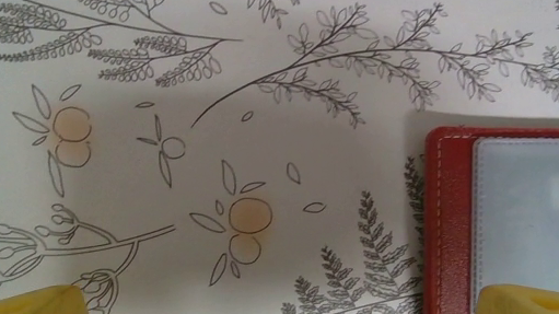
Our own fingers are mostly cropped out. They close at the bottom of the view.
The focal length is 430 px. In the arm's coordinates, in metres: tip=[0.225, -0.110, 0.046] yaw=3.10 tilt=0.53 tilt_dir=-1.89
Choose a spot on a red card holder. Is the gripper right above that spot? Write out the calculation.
Red card holder: pixel (450, 144)
Going straight down, the gripper lands at: (277, 267)
Offset right in the picture ≈ 0.052 m
Offset up in the picture ≈ 0.036 m
Picture right, in the arm's axes = (cos(yaw), sin(yaw)) = (cos(3.10), sin(3.10)) = (-0.999, 0.042)
Picture up, in the arm's axes = (-sin(yaw), cos(yaw)) = (-0.042, -0.999)
Move = offset right × picture right + offset up × picture up = 0.052 × (-0.999, 0.042) + 0.036 × (-0.042, -0.999) = (-0.053, -0.034) m
Target = tip + move = (0.225, -0.110) + (-0.053, -0.034) = (0.172, -0.144) m
Distance to move = √((-0.053)² + (-0.034)²) = 0.063 m
Lined up (within 0.02 m)? 0.063 ≥ 0.02, so no
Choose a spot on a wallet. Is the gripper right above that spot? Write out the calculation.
Wallet: pixel (530, 206)
Going straight down, the gripper lands at: (277, 267)
Offset right in the picture ≈ 0.079 m
Offset up in the picture ≈ 0.017 m
Picture right, in the arm's axes = (cos(yaw), sin(yaw)) = (cos(3.10), sin(3.10)) = (-0.999, 0.042)
Picture up, in the arm's axes = (-sin(yaw), cos(yaw)) = (-0.042, -0.999)
Move = offset right × picture right + offset up × picture up = 0.079 × (-0.999, 0.042) + 0.017 × (-0.042, -0.999) = (-0.080, -0.014) m
Target = tip + move = (0.225, -0.110) + (-0.080, -0.014) = (0.145, -0.124) m
Distance to move = √((-0.080)² + (-0.014)²) = 0.081 m
Lined up (within 0.02 m)? 0.081 ≥ 0.02, so no
